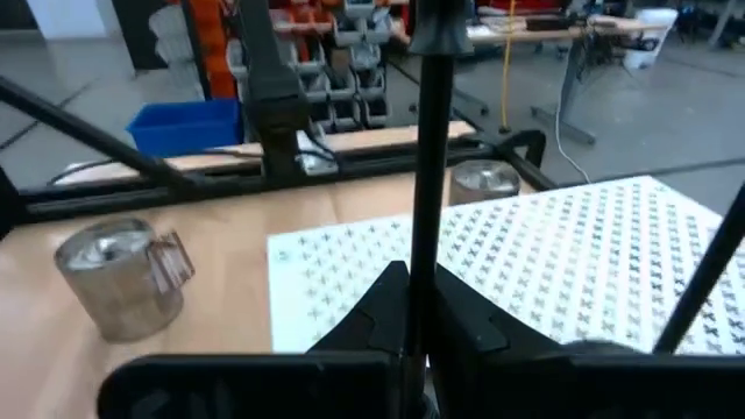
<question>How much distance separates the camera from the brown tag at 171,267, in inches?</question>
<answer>Around 13.8in</answer>
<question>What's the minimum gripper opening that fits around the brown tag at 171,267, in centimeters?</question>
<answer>Around 3.4cm</answer>
